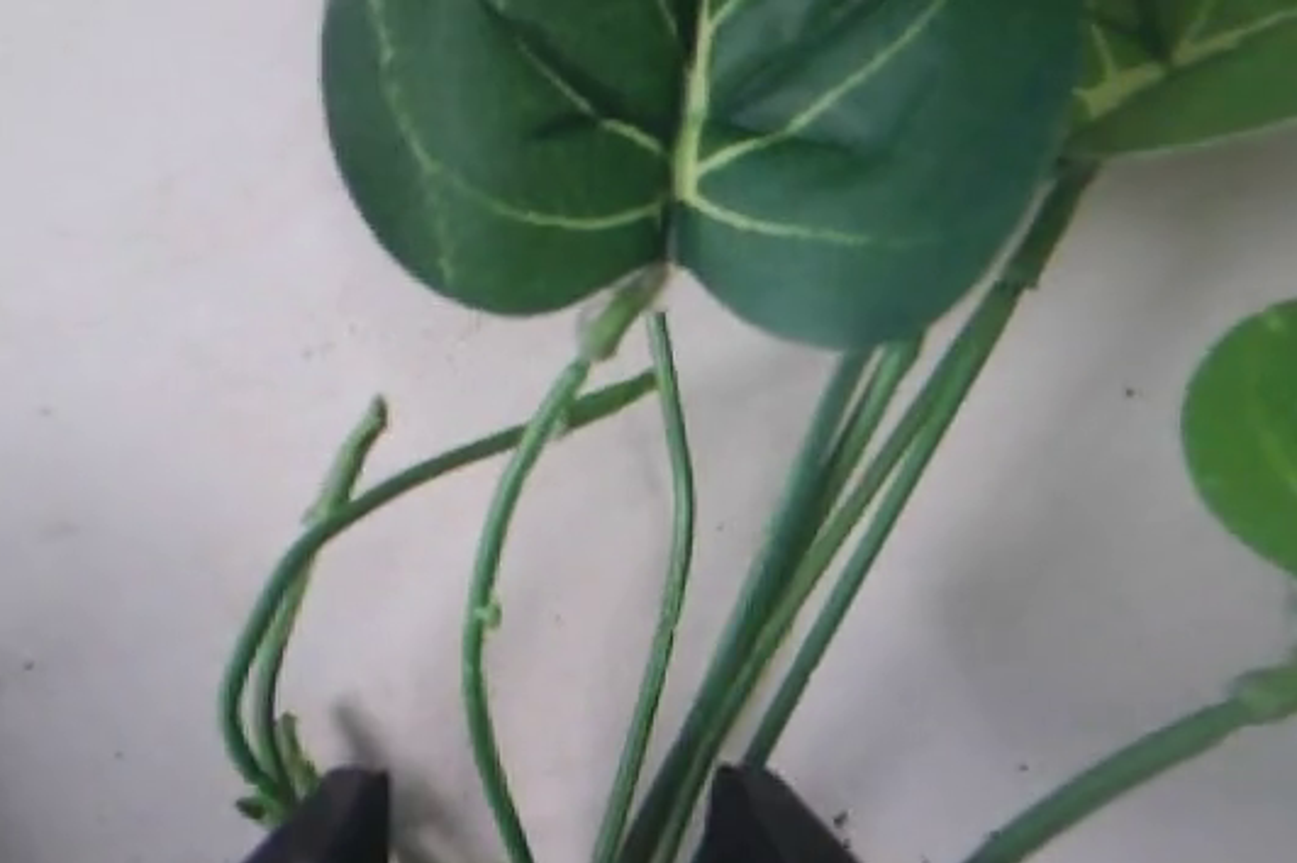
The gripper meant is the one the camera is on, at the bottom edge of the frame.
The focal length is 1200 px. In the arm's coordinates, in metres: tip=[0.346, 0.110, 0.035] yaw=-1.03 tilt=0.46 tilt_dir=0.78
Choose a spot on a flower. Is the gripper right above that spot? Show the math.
Flower: pixel (639, 735)
Where the gripper would land: (589, 789)
Offset right in the image ≈ 0.007 m
Offset up in the image ≈ 0.008 m
Image right, in the arm's axes = (cos(yaw), sin(yaw)) = (cos(-1.03), sin(-1.03)) = (0.515, -0.857)
Image up, in the arm's axes = (-sin(yaw), cos(yaw)) = (0.857, 0.515)
Move = offset right × image right + offset up × image up = 0.007 × (0.515, -0.857) + 0.008 × (0.857, 0.515) = (0.010, -0.002) m
New position = tip + move = (0.346, 0.110) + (0.010, -0.002) = (0.356, 0.108) m
Distance to move = √(0.010² + (-0.002)²) = 0.010 m
Lined up (within 0.02 m)? 0.010 < 0.02, so yes
